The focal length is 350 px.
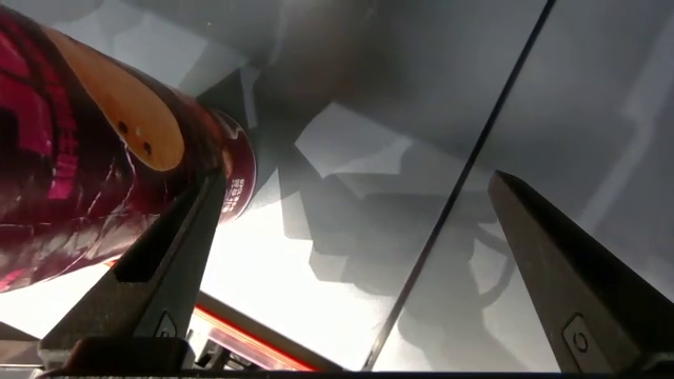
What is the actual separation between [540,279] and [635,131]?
0.443 ft

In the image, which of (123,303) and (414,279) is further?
(414,279)

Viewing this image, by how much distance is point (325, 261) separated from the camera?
0.596 ft

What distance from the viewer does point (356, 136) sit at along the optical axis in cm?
18.4

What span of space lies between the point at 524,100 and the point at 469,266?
0.297ft

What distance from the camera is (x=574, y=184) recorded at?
17.3 cm

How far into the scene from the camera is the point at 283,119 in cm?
18.7

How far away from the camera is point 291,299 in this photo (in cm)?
18.2

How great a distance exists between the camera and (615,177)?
0.172 meters

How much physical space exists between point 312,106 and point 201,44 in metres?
0.073

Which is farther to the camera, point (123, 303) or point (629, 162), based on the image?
point (629, 162)

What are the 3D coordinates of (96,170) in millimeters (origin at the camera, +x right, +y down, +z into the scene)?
(-54, -4, 77)

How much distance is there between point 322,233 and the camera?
0.598ft

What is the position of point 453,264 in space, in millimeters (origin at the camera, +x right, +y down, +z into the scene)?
(60, 39, 176)

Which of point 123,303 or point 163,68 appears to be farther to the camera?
point 163,68

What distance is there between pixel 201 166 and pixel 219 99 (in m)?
0.084

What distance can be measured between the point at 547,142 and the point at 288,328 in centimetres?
16.5

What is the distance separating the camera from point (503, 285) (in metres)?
0.173

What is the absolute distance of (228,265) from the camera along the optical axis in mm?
186

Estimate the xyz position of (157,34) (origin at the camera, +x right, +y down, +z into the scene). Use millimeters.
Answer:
(-102, -88, 195)

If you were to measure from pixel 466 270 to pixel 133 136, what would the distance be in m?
0.157
